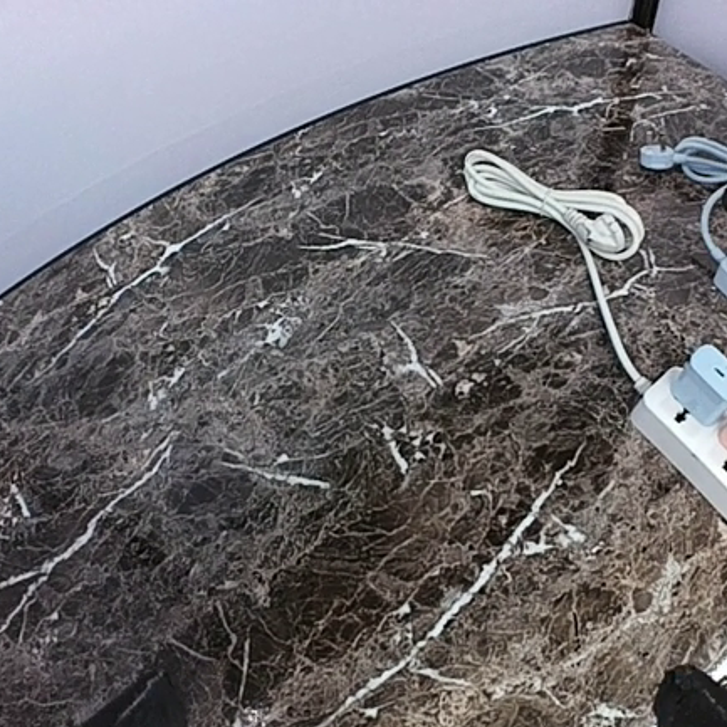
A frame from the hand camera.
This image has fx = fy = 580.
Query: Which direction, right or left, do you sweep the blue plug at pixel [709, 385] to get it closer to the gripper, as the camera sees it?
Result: left
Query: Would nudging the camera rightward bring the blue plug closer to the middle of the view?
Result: yes
